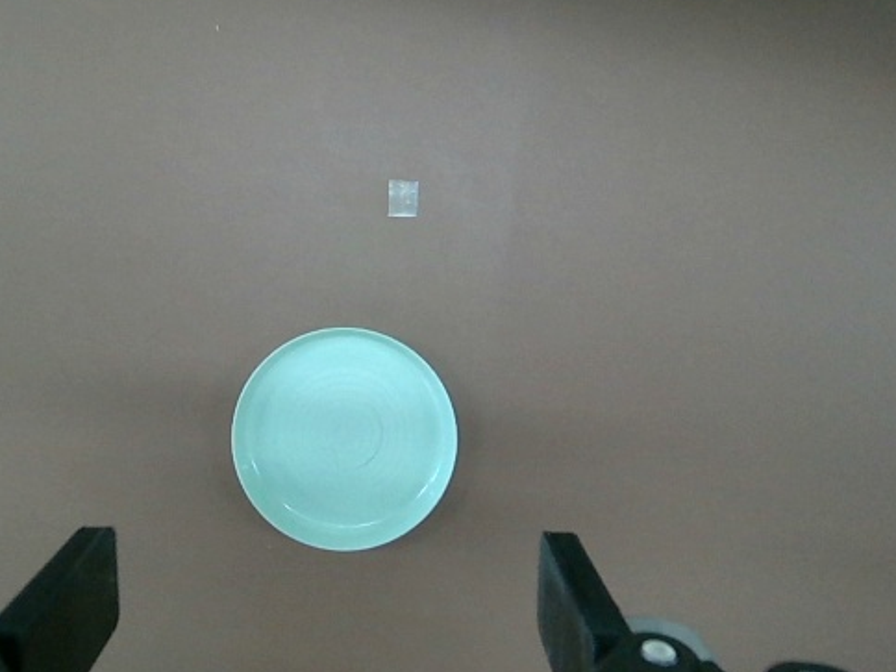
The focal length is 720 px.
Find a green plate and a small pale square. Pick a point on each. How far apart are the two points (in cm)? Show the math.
Green plate: pixel (343, 434), depth ≈ 60.2 cm
Small pale square: pixel (400, 193), depth ≈ 59.8 cm
Offset across the image ≈ 20.7 cm
Depth offset = 60.2 − 59.8 = 0.4 cm
Total distance = √(offset across the image² + depth offset²) = √(20.7² + 0.4²) = 20.7 cm
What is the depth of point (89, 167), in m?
0.60
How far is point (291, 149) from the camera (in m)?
0.60
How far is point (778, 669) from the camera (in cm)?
10.0
